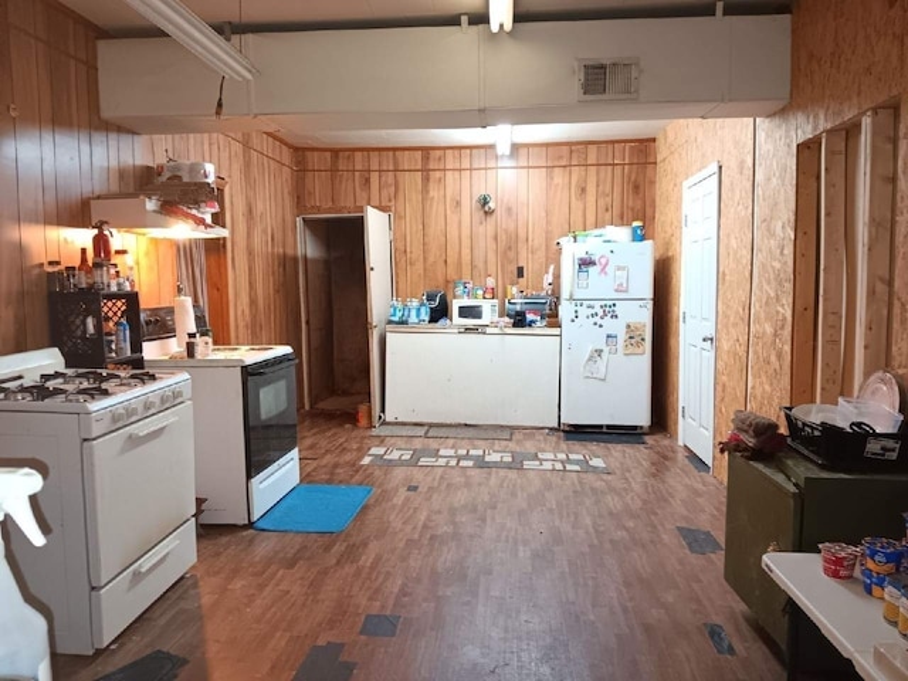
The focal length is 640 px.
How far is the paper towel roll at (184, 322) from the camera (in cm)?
375.8
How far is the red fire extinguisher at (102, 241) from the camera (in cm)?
322.9
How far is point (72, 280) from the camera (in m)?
3.049
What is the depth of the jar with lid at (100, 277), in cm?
311.3
